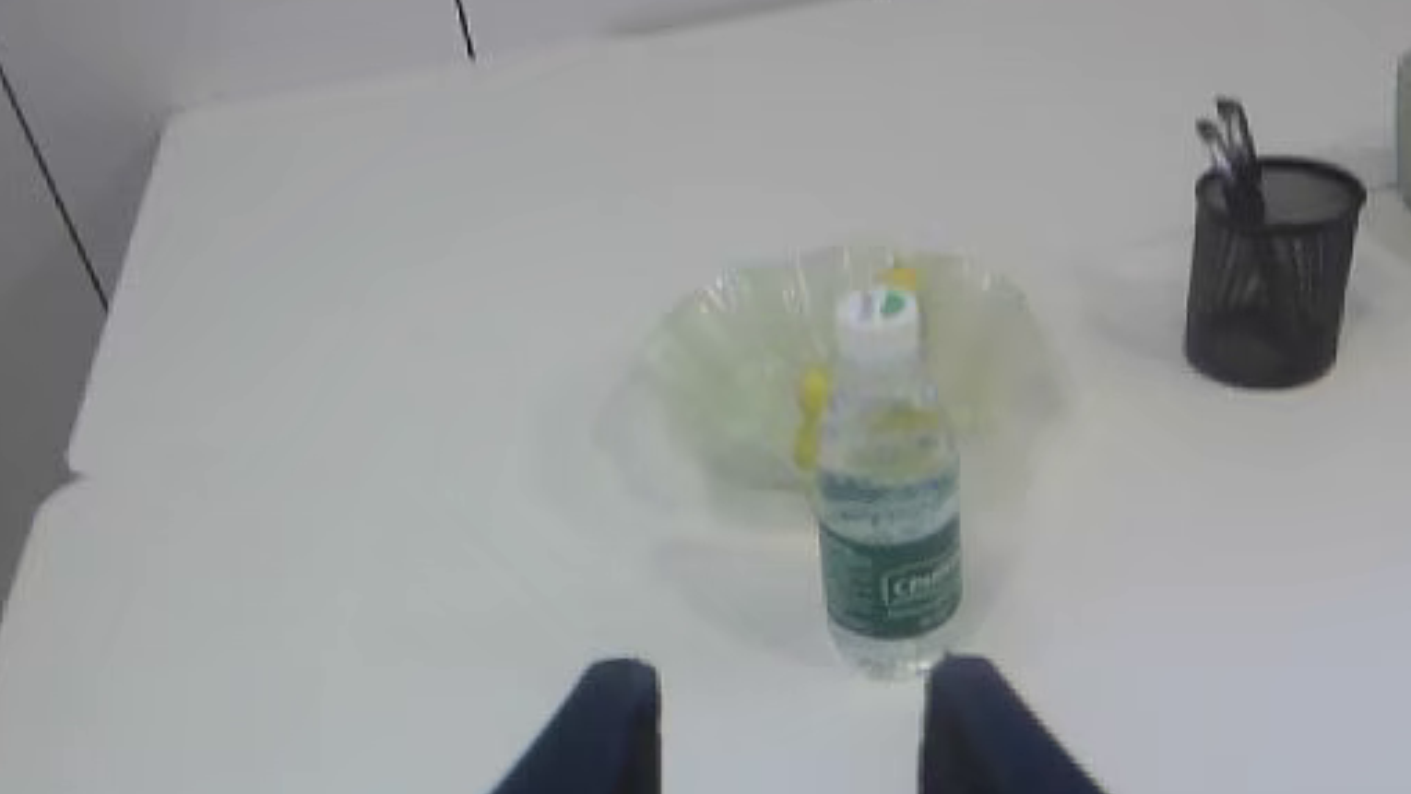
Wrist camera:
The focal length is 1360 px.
Question: Measure the width of the bottle from the image.
Answer: 5.0 cm.

Question: What depth does the camera see the bottle at?
Answer: 47.6 cm.

